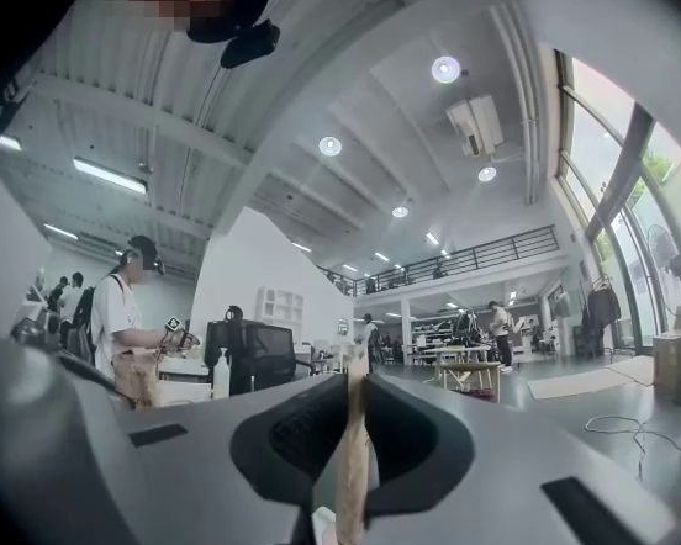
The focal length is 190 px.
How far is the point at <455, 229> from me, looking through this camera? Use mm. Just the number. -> 5740
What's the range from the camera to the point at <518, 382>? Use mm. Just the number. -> 1899
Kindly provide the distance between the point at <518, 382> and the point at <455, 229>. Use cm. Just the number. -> 520.1
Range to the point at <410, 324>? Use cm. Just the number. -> 582.4
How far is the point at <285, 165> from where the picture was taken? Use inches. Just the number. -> 226.7
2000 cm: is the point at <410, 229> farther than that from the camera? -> Nope
